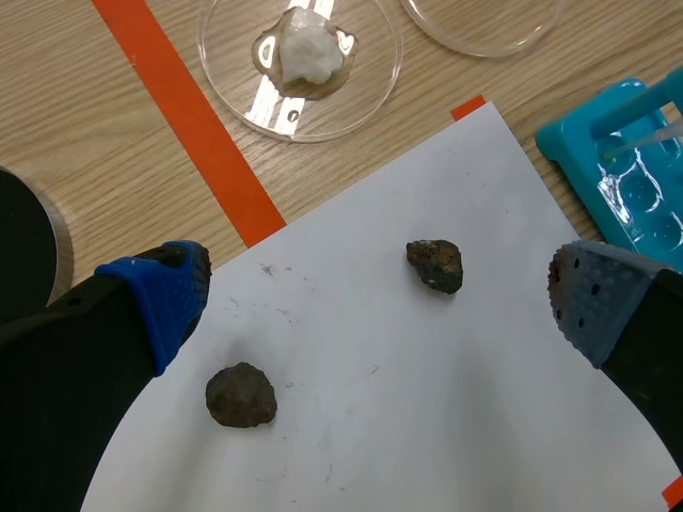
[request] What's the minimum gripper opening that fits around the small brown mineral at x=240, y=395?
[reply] 26 millimetres
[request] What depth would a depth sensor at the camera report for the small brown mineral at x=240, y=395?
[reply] 158 millimetres
